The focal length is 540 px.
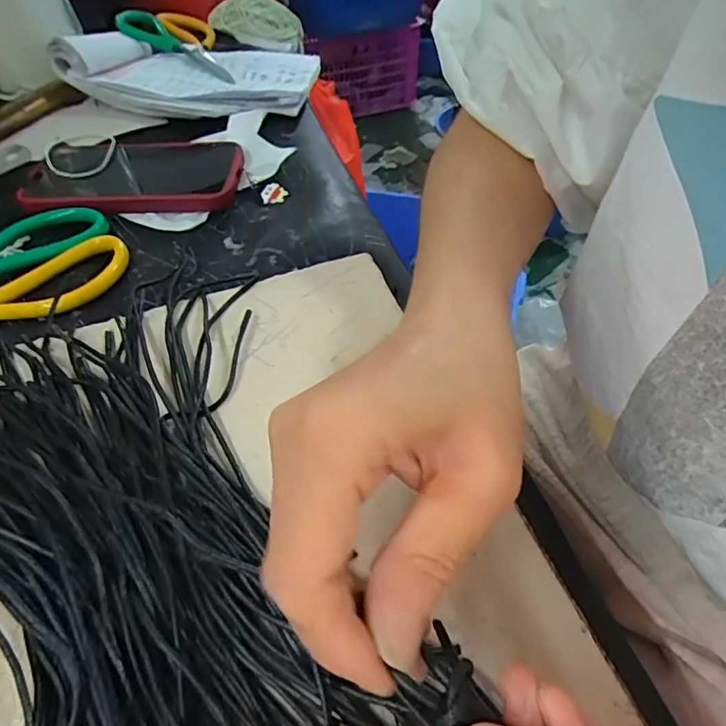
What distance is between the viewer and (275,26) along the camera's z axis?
656mm

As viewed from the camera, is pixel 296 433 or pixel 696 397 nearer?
pixel 296 433

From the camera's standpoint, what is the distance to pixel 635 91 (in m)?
0.234

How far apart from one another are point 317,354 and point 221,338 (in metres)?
0.056

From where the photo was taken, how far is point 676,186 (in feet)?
0.682

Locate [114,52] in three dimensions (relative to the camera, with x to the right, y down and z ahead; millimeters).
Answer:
(-252, -314, 552)

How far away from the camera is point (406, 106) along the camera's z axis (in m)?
2.283

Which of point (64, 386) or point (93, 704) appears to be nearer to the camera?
point (93, 704)

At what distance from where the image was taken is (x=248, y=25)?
25.07 inches

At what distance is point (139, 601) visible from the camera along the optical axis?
20.9 centimetres

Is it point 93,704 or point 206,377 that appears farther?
point 206,377

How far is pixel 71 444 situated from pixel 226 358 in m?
0.085

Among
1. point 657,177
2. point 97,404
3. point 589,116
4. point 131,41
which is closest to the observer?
point 657,177

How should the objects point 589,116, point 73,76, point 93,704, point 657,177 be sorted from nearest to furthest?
point 93,704
point 657,177
point 589,116
point 73,76

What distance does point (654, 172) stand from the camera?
8.42 inches

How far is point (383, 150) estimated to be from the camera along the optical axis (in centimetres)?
203.7

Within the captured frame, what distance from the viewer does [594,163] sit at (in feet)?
0.841

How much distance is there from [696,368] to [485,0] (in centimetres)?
22.2

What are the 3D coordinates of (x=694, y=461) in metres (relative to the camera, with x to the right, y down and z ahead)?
(0.141, 0.042, 0.230)

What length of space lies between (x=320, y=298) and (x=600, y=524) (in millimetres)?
218

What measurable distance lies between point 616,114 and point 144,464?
263 millimetres

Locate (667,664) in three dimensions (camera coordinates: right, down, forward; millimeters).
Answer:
(165, 164, 295)

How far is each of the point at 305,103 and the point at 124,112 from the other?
0.555 feet
